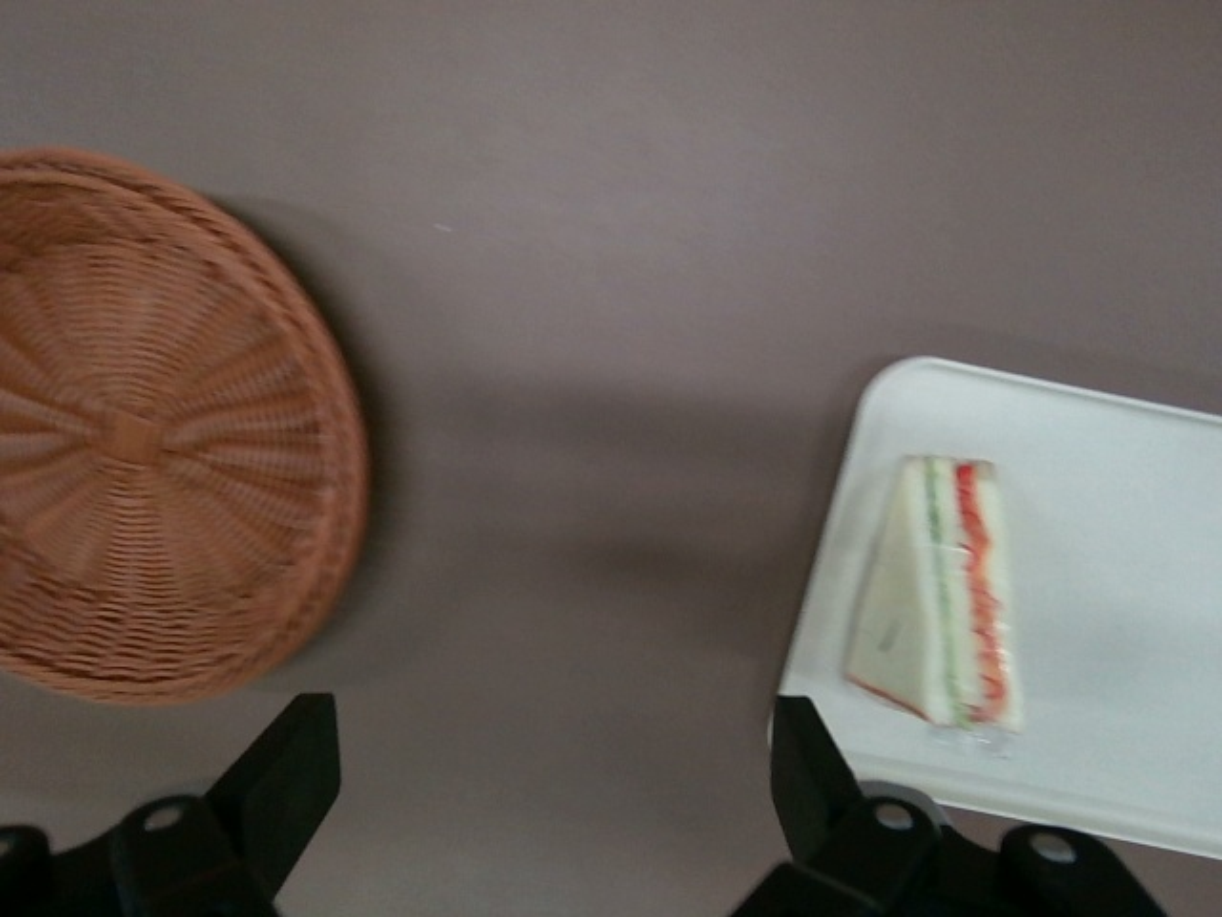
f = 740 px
- What's the distance from my viewpoint to the cream tray?
A) 26.4 cm B) 41.9 cm
- B) 41.9 cm
- 20 cm of clearance, enough for the sandwich?
A) No B) Yes
- B) Yes
- Estimate the actual length of the sandwich.
A) 7.6 cm B) 14.1 cm
- B) 14.1 cm
- Taking depth into account, what's the distance between the sandwich seen at (942,597) and the reddish-brown wicker basket seen at (134,421)?
A) 12.6 cm B) 29.6 cm C) 45.4 cm D) 19.3 cm
- C) 45.4 cm
